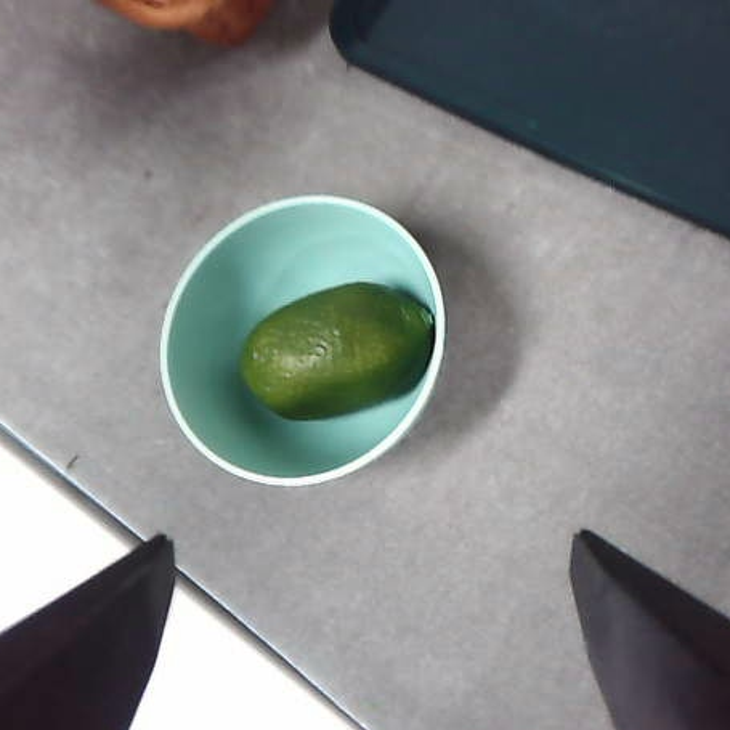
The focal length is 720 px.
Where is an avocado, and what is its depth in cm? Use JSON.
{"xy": [334, 350], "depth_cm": 28.5}
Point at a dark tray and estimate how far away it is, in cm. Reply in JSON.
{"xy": [647, 97], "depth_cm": 32.4}
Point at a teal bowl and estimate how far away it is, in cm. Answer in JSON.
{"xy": [193, 403], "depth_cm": 29.8}
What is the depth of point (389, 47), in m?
0.37
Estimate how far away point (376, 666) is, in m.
0.30
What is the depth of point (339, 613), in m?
0.31
